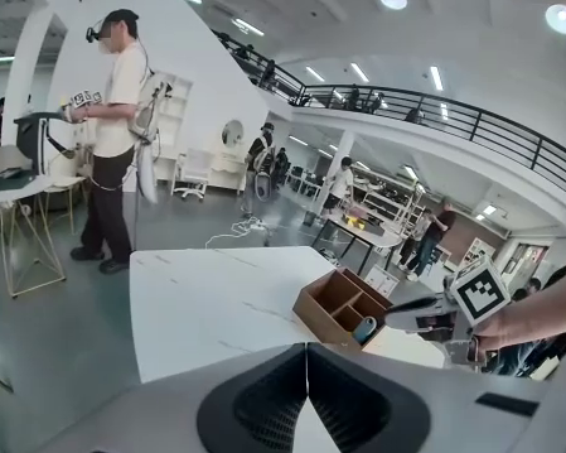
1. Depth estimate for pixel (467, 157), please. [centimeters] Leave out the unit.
242.1
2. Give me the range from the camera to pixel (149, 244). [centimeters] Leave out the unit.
174.5
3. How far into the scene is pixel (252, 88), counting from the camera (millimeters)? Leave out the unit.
3560
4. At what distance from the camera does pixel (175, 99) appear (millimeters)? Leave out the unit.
2765
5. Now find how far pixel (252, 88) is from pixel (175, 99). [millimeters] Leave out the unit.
1554
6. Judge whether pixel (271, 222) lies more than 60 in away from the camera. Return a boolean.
true
